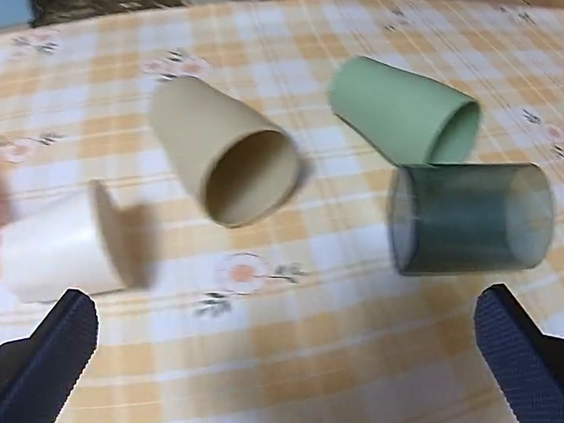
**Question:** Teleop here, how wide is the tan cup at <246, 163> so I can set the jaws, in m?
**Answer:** approx. 0.063 m

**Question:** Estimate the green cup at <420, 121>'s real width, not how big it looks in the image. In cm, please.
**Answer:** approx. 6.4 cm

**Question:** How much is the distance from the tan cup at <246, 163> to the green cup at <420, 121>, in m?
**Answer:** approx. 0.121 m

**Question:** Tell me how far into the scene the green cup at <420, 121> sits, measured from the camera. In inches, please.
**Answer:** approx. 11.8 in

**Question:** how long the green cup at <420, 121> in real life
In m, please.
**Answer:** approx. 0.119 m

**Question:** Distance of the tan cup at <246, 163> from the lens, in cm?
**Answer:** approx. 32.3 cm

